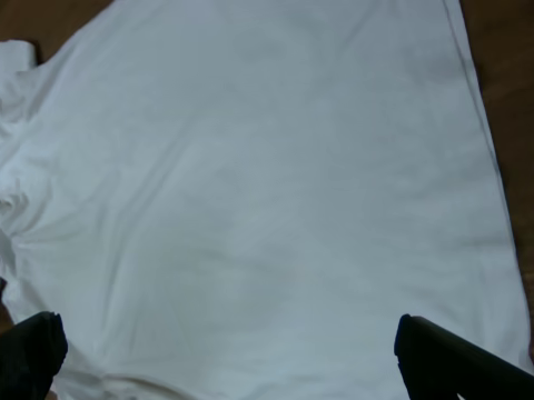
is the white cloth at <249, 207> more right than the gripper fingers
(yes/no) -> yes
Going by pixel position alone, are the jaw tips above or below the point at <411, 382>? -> above
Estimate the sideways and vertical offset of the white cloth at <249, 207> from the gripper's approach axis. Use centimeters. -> right by 1.7, down by 8.1
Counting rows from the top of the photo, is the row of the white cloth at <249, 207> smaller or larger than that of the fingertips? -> smaller
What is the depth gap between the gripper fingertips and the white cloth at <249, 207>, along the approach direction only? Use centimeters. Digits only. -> 24.3
